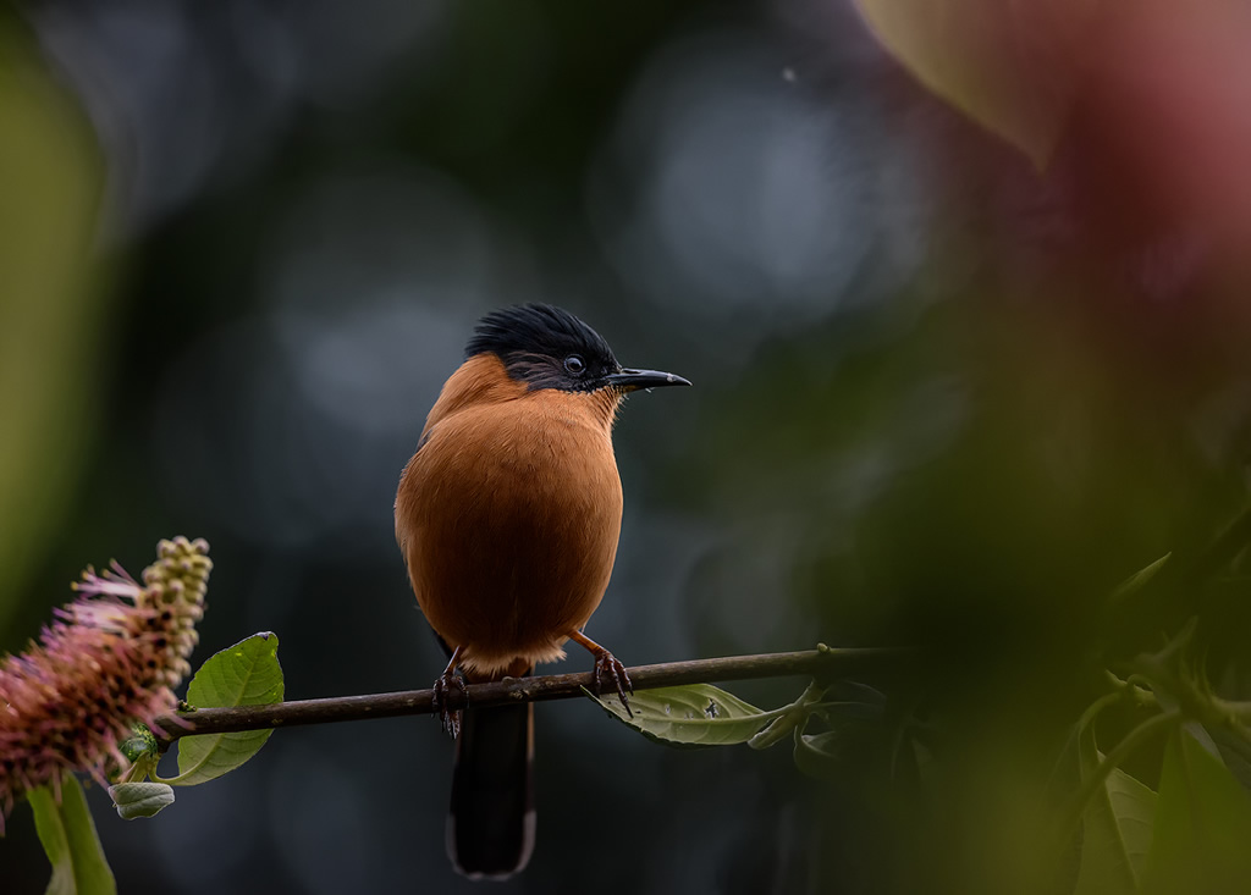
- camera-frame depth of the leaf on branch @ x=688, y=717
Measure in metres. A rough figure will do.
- about 0.45 m
